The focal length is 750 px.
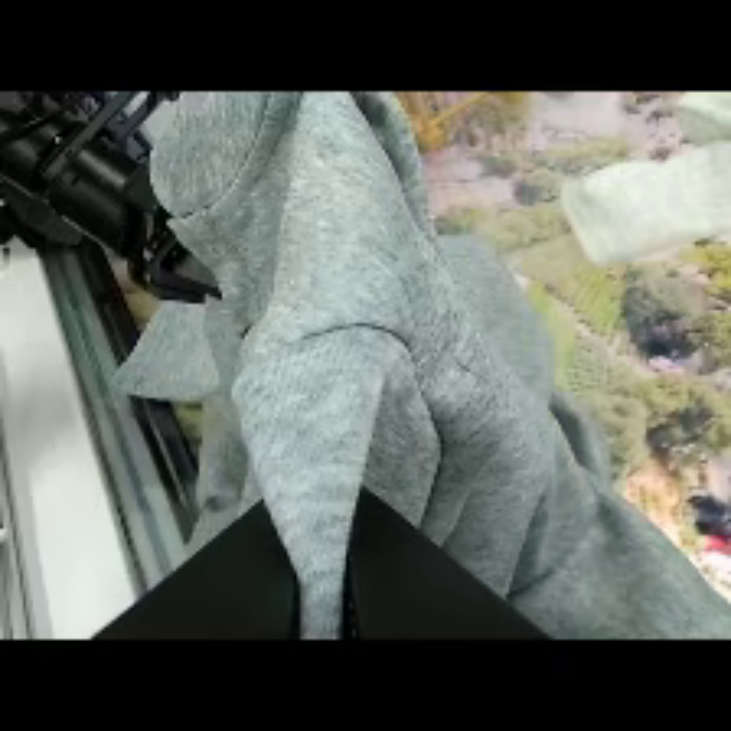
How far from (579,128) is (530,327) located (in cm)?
28.4

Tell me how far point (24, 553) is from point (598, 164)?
59.3cm

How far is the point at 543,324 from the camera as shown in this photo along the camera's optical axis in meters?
0.565

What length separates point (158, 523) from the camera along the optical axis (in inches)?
22.33

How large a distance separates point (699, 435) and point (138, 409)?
1.480 ft

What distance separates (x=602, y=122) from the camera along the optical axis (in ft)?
2.359

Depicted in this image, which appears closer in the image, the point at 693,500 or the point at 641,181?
the point at 693,500

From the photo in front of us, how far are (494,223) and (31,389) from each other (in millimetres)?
482

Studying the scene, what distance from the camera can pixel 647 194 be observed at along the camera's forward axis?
0.607 metres

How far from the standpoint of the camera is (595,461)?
0.464 metres

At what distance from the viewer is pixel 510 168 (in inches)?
28.40

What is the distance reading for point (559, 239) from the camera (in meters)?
0.622

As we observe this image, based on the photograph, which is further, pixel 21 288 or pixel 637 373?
pixel 21 288

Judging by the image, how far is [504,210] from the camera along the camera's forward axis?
67.9 cm

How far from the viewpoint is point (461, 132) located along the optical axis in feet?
2.633

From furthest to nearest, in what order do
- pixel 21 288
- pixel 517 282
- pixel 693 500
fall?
pixel 21 288 > pixel 517 282 > pixel 693 500

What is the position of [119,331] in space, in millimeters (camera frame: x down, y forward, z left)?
(-78, 782, 207)

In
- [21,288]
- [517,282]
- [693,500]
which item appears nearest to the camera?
[693,500]

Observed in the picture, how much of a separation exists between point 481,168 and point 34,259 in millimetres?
588

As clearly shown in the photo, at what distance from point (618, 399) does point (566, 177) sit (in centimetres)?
26.9

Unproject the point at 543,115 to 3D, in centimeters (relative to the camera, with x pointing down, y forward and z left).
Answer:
(-29.6, 76.5, -23.0)

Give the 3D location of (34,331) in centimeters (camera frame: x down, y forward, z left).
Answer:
(-8.5, 84.7, 32.0)
